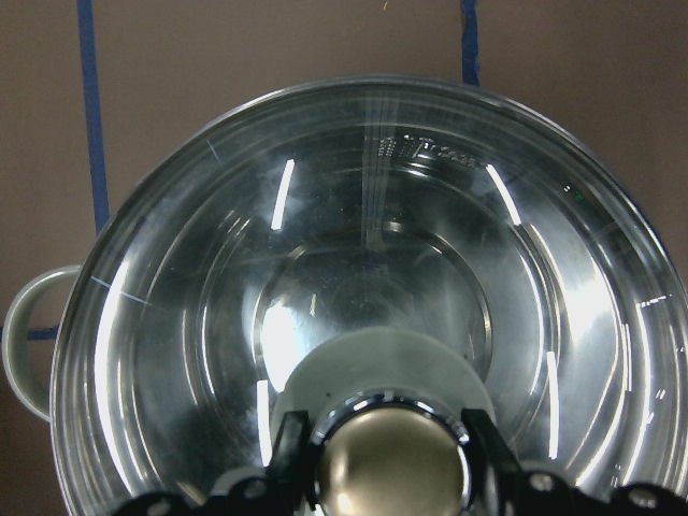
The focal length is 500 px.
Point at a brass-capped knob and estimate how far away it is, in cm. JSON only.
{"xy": [389, 462], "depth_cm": 12.8}
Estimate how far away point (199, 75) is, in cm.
31.8
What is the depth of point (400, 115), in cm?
19.3
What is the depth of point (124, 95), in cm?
32.2
